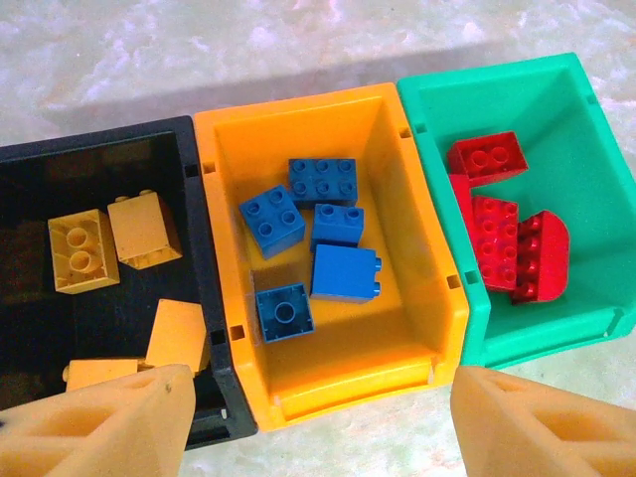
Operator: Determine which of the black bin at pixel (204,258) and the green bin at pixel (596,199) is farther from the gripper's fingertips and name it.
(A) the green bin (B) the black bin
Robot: A
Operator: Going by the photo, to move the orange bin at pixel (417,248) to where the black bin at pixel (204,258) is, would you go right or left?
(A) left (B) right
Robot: A
